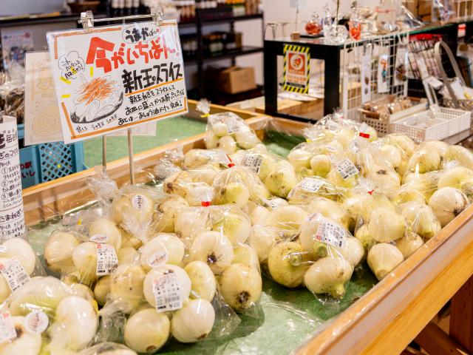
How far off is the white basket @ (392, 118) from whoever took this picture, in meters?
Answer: 2.72
